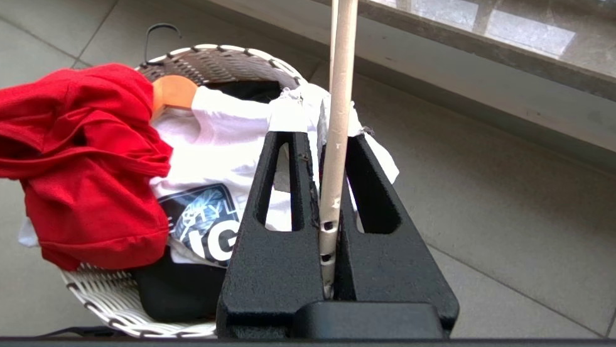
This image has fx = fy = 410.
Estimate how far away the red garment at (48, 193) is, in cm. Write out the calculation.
Actual size ~ 21.4 cm
Edges: (20, 86), (69, 270)
Apparent size = sqrt((69 - 20)**2 + (270 - 86)**2) = 190 px
Distance = focal length * actual size / apparent size = 410 * 21.4 / 190 = 46.2 cm
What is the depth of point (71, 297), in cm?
82.2
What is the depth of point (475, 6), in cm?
49.7
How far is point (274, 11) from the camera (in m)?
0.740
